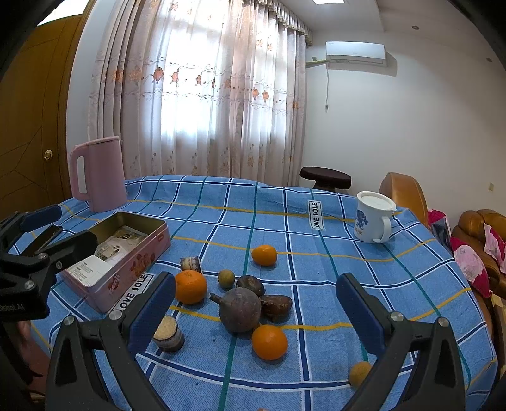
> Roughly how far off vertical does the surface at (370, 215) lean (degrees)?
7
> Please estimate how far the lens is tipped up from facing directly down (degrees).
68
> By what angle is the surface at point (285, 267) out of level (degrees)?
0
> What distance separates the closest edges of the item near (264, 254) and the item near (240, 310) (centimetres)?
10.5
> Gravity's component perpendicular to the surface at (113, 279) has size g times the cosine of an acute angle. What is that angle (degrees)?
85
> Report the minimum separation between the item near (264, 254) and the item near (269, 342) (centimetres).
13.3
